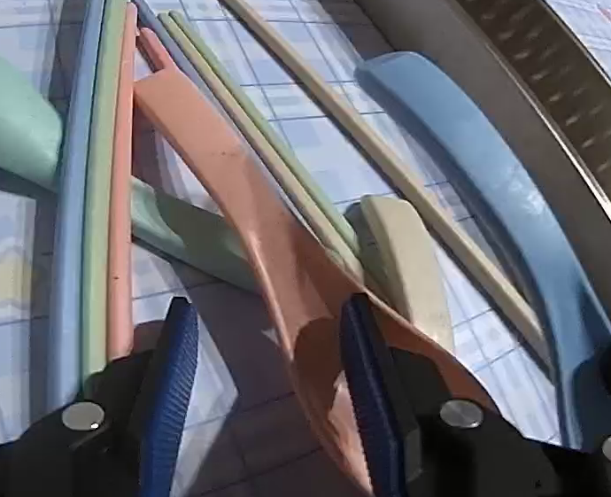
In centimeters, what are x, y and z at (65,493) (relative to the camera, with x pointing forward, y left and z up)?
(6.3, 3.1, -3.4)

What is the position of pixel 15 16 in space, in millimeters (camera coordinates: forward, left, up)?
(153, 98, 76)

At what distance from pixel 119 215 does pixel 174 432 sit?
5.8 cm

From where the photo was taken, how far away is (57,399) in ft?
0.335

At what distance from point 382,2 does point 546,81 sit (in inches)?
3.93

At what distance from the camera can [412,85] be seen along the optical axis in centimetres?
11.4

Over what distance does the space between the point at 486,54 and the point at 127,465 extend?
181 mm

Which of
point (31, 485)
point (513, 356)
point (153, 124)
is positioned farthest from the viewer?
point (513, 356)

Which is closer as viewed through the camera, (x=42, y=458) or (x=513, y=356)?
(x=42, y=458)

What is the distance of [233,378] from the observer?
0.434ft

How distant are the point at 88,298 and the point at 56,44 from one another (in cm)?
9.3

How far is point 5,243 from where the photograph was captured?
12.1cm

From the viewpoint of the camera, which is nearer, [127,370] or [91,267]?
[127,370]

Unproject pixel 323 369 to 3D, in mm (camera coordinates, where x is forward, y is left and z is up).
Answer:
(123, -4, -28)

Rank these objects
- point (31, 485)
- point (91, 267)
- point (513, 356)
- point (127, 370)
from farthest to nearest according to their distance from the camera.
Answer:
point (513, 356), point (91, 267), point (127, 370), point (31, 485)

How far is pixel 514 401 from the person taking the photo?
166mm

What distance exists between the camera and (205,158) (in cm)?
13.4

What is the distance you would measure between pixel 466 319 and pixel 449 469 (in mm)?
103

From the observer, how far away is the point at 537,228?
4.14 inches

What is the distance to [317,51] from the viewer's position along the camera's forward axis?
20.7cm

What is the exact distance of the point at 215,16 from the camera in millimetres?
193

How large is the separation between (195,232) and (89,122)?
0.131 feet

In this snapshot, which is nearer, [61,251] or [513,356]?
[61,251]
